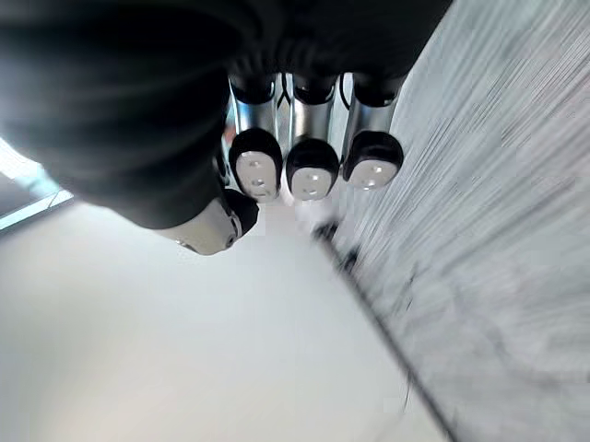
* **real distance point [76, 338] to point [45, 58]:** 168cm
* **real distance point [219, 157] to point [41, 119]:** 4cm
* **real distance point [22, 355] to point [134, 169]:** 175cm
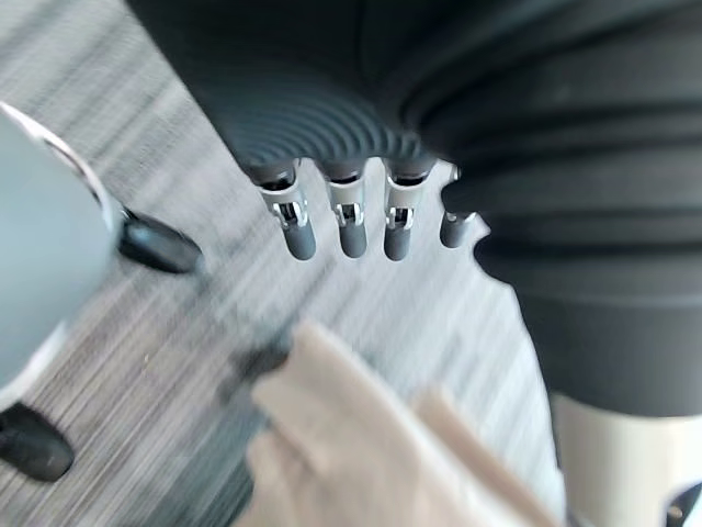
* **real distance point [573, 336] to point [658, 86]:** 4cm
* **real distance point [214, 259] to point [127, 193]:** 15cm
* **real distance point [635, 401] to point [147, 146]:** 62cm
